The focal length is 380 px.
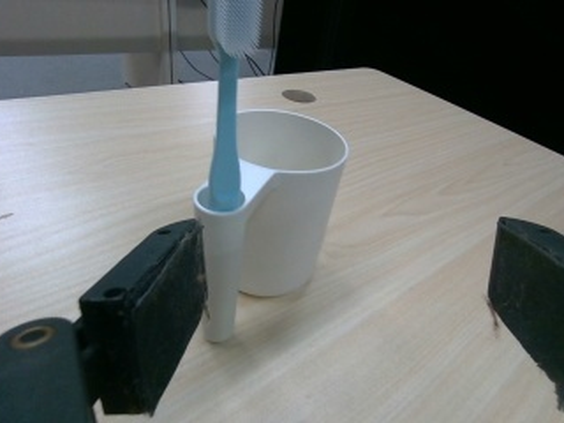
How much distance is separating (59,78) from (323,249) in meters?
2.04

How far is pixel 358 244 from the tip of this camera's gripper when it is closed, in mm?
191

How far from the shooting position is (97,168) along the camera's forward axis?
13.31 inches

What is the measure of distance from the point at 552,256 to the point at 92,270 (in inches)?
9.72

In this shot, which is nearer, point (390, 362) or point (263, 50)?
point (390, 362)

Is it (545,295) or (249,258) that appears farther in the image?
(249,258)

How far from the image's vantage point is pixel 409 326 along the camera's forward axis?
0.782ft

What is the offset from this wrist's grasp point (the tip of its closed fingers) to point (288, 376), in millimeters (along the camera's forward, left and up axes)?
(92, 17, -80)

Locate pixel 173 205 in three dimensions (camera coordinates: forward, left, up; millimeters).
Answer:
(311, 84, 5)

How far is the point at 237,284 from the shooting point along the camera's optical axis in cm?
18.8

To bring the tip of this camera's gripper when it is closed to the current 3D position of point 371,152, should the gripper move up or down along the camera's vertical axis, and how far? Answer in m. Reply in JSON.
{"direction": "up", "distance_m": 0.075}

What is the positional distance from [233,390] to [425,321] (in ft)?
0.42

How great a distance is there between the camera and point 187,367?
20.2cm

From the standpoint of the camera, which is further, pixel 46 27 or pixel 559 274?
pixel 46 27

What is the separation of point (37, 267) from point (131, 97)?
0.894ft

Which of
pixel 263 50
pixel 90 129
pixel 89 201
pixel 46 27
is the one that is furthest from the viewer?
pixel 263 50

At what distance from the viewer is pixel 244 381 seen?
0.20m

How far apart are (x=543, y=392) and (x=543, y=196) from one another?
0.873 feet

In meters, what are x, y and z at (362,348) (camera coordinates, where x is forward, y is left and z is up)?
(0.222, -0.048, -0.081)

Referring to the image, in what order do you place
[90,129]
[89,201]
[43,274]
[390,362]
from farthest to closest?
[90,129] > [89,201] > [43,274] > [390,362]

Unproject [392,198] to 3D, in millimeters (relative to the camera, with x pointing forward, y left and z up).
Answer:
(358, -106, 13)

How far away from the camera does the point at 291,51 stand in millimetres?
1502

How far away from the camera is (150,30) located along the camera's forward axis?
1.46 m

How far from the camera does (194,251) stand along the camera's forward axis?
0.310 feet

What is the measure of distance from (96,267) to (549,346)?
0.25 m

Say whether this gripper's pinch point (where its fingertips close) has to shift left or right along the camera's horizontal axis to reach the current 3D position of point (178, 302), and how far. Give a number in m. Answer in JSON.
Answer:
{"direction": "left", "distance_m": 0.043}

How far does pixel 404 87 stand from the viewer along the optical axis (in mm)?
651
